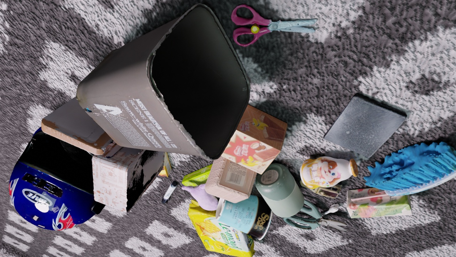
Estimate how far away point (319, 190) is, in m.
0.711
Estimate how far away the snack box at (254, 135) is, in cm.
65.4
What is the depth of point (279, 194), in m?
0.712
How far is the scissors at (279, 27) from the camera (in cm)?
50.1
